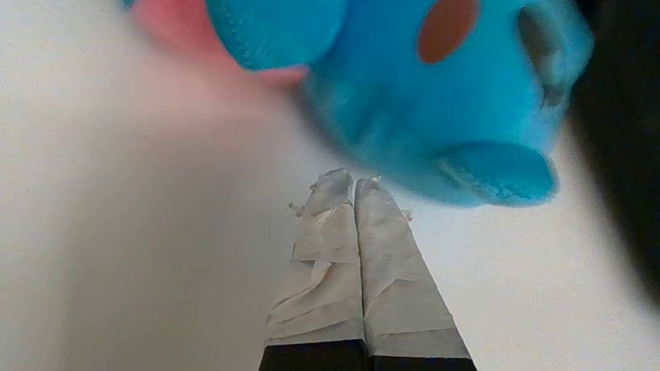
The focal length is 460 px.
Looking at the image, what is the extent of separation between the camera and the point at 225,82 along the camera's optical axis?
0.649ft

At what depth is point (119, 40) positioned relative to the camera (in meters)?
0.18

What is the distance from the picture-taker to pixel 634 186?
26.1 centimetres

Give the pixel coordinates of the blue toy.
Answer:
[417, 67]

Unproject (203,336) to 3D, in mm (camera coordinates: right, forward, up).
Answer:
(-42, 148, -50)

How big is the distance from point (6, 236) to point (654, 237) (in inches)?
11.51

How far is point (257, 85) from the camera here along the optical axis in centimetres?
20.6

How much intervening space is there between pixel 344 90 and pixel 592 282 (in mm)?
174

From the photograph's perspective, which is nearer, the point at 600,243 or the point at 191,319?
the point at 191,319

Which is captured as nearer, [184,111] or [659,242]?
[184,111]

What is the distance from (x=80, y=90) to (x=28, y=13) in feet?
0.13

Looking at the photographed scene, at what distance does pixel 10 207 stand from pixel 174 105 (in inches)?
2.67

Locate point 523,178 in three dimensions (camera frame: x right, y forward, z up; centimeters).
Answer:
(5.9, 14.6, 0.2)

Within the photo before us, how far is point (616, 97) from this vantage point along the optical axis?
0.923 ft

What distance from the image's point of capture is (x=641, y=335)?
0.798 ft

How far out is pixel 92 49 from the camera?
17.5 centimetres

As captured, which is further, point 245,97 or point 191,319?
point 245,97

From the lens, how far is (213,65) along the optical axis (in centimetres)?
20.0
